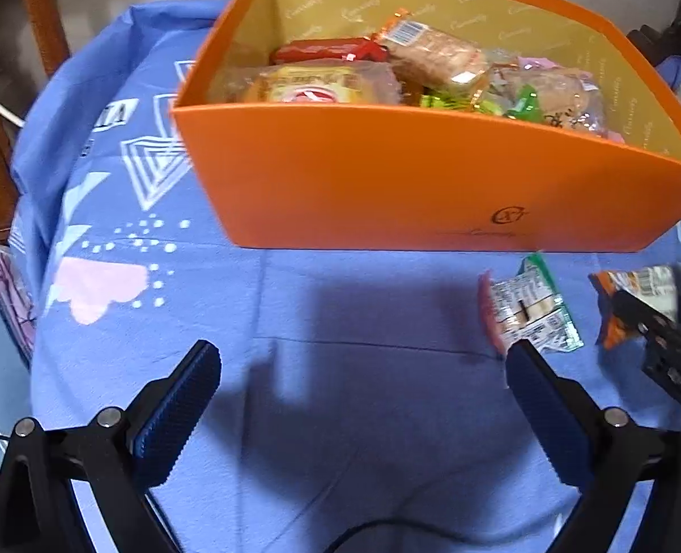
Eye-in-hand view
Q1. The spot at pixel (x=103, y=309) farther than the orange box near (x=425, y=180) by (centimeters)? No need to be exact. Spell it out.
A1. five centimetres

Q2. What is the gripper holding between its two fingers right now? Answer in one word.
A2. Nothing

Q3. Checking: how far is the spot near (x=530, y=310) from the orange box near (x=425, y=180) (centimeters)? No need to be exact. Spell it out.
A3. ten centimetres

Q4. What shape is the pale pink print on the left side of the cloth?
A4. A heart

Q5. Give me the range from the camera to the spot near (x=530, y=310). Give it in centimeters. No need to be exact. Spell it out.
A5. eighteen centimetres

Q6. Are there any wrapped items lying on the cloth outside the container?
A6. Yes, a couple of small wrapped packets are lying on the cloth at the right.

